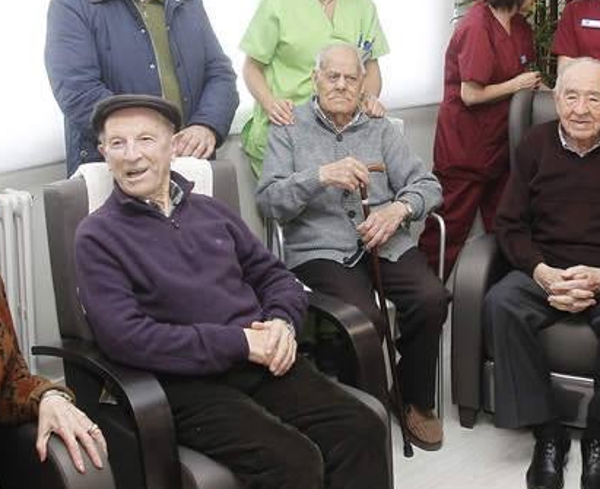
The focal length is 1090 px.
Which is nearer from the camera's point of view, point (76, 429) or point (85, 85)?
point (76, 429)

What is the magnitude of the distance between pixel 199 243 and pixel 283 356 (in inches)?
12.9

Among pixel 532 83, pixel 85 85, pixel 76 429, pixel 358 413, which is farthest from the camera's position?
pixel 532 83

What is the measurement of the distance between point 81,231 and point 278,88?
4.64ft

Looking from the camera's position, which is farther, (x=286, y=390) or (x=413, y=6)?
(x=413, y=6)

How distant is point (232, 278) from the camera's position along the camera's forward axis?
102 inches

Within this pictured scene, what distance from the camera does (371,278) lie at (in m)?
3.29

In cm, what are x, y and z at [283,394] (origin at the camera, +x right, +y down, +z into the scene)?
(-4, 33, 247)

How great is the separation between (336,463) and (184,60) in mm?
1451

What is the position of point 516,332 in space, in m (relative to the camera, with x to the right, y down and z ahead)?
(0.60, 0.24, 3.11)

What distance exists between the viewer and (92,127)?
2740 mm

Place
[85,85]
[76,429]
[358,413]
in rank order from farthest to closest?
1. [85,85]
2. [358,413]
3. [76,429]

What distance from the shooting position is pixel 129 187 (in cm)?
247

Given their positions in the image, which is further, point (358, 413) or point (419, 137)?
point (419, 137)

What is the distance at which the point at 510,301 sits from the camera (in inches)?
124

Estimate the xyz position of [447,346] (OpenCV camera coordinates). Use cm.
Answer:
(55, 38, 416)

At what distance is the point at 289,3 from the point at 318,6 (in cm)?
10

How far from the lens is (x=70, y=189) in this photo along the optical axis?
2621 mm

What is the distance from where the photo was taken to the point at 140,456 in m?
2.24

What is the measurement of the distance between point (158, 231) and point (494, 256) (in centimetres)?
127

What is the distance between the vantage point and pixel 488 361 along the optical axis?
3308 mm

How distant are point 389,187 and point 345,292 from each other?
46cm

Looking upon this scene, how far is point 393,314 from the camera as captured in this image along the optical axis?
346 centimetres
